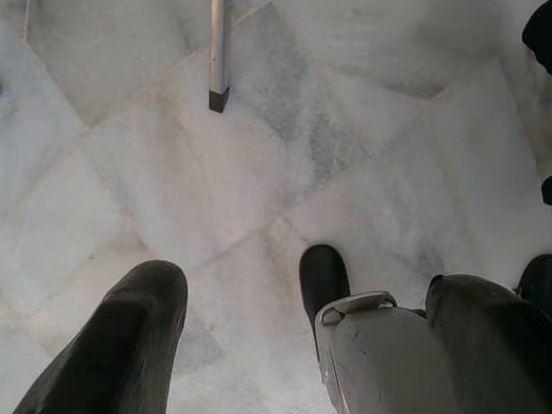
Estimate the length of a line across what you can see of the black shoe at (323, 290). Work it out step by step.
Real span ≈ 7.0 cm
Edges: (301, 295), (349, 285)
Span in pixels = √((349 - 301)² + (295 - 285)²) = 49 px
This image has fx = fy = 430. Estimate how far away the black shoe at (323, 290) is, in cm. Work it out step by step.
Distance = focal length · real span / span in pixels = 430 · 7.0 / 49 = 61.4 cm
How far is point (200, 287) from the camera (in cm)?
66.4
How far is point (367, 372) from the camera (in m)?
0.204
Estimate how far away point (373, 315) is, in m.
0.301
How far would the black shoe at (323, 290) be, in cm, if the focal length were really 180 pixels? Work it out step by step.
Distance = focal length · real span / span in pixels = 180 · 7.0 / 49 = 25.7 cm
